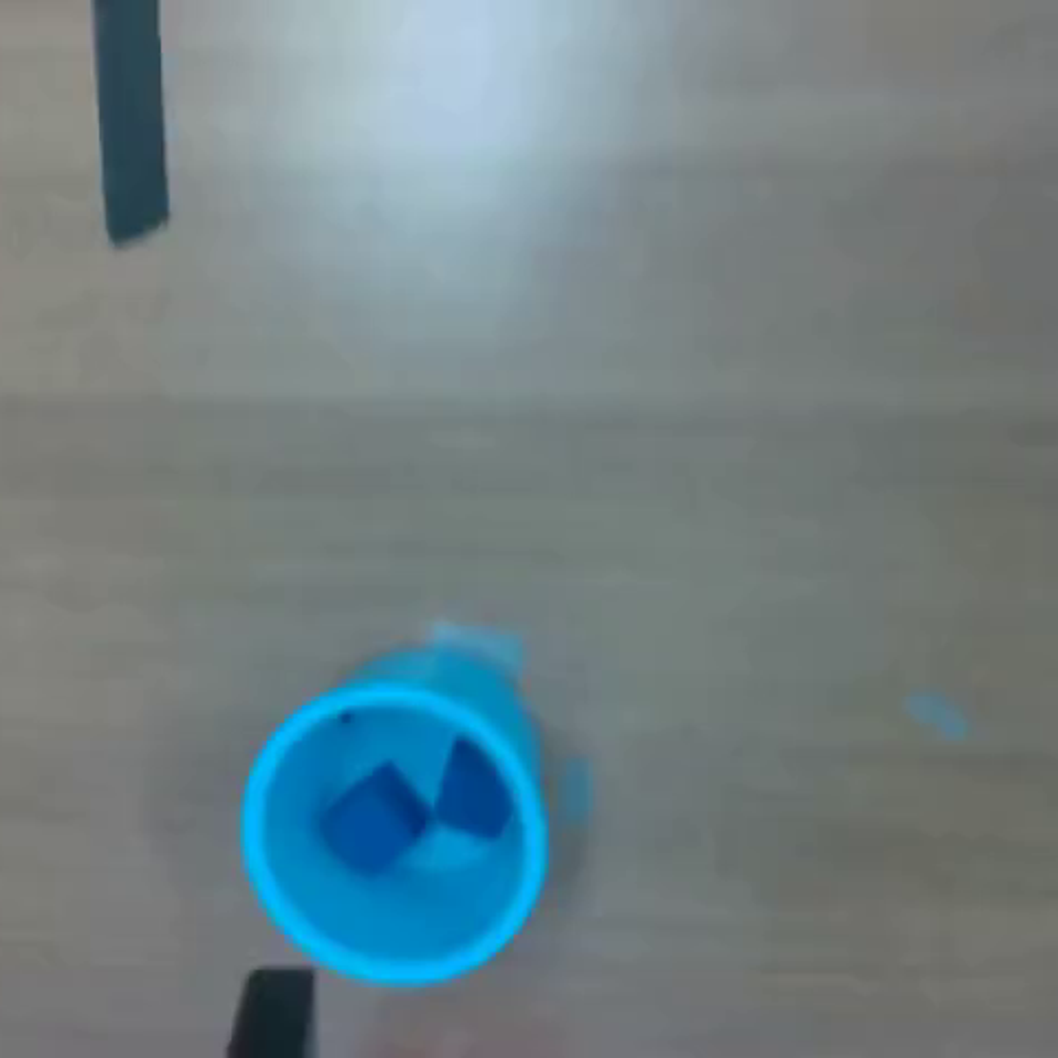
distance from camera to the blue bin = 18 inches
